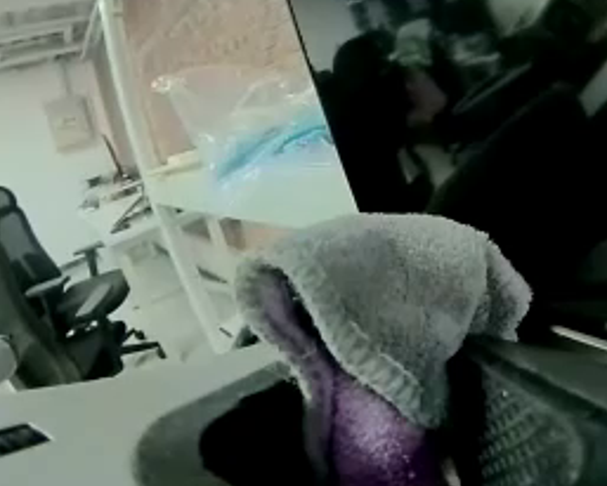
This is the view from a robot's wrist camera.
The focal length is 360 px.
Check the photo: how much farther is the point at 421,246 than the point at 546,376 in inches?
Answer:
It's 0.8 inches farther away.
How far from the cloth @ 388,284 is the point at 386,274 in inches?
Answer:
Roughly 0.1 inches.
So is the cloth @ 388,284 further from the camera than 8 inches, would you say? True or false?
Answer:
False
